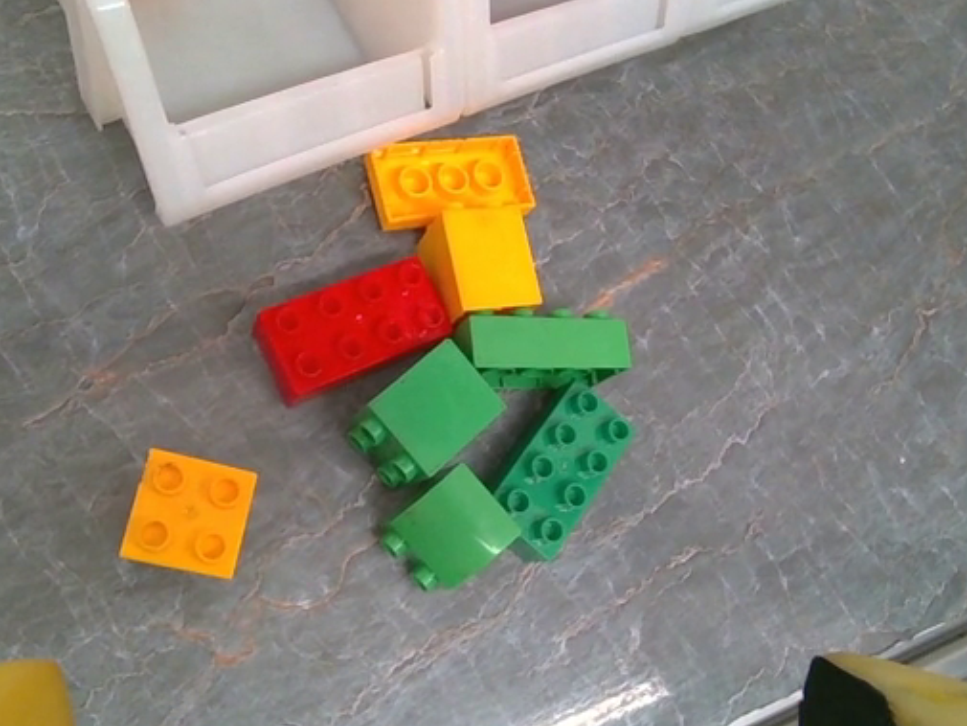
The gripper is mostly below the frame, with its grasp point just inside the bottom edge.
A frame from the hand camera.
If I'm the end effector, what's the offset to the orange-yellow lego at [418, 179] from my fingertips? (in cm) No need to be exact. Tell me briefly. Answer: Roughly 1 cm left, 3 cm up and 24 cm forward.
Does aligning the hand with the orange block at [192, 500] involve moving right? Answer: No
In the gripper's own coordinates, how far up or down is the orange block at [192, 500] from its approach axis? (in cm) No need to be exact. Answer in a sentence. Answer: The up/down offset of the orange block at [192, 500] from the tool axis, in gripper coordinates, is 4 cm down.
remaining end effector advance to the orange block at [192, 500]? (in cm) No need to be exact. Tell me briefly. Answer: 11 cm forward.
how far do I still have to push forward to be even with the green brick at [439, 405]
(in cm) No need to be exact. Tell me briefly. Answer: Roughly 16 cm ahead of the tips.
